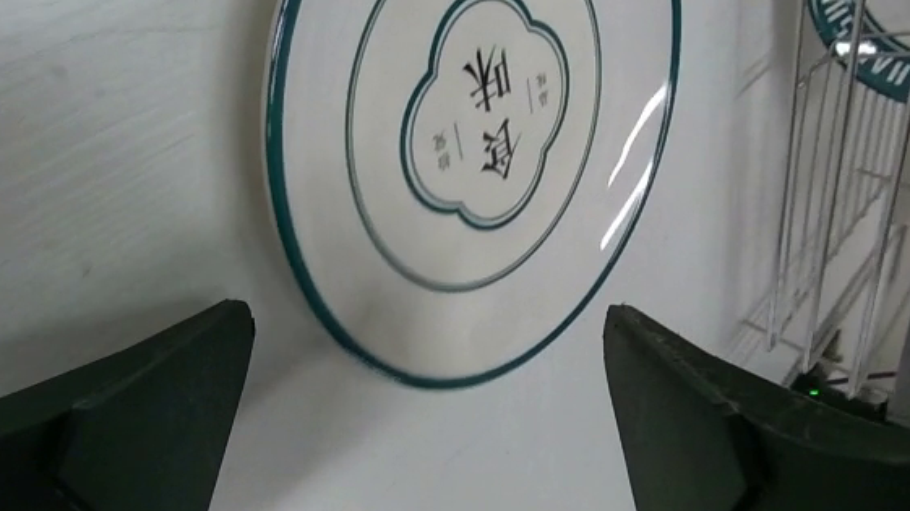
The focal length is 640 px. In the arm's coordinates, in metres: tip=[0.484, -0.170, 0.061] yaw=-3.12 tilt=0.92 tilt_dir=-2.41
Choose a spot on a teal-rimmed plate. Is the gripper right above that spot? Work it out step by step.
Teal-rimmed plate: pixel (476, 46)
Spot straight below the gripper: (322, 270)
Offset right in the image: about 0.056 m
Offset up in the image: about 0.058 m
Image right, in the arm's axes = (cos(yaw), sin(yaw)) = (cos(-3.12), sin(-3.12)) = (-1.000, -0.022)
Image up, in the arm's axes = (-sin(yaw), cos(yaw)) = (0.022, -1.000)
Move = offset right * image right + offset up * image up = 0.056 * (-1.000, -0.022) + 0.058 * (0.022, -1.000) = (-0.055, -0.059) m
Goal = tip + move = (0.484, -0.170) + (-0.055, -0.059) = (0.429, -0.229) m
Length of the move = sqrt((-0.055)^2 + (-0.059)^2) = 0.081 m
Lined up (within 0.02 m)? 0.081 >= 0.02, so no
